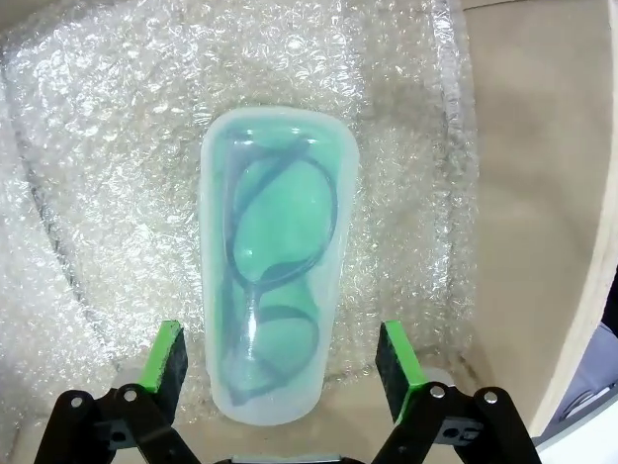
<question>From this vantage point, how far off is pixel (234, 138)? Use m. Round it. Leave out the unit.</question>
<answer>0.13</answer>
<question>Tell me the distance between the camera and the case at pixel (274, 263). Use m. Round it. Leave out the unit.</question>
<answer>0.15</answer>
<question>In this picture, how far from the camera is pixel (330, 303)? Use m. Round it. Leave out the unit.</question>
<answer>0.17</answer>
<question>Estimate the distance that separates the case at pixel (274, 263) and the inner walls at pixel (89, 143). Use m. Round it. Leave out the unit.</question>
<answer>0.10</answer>
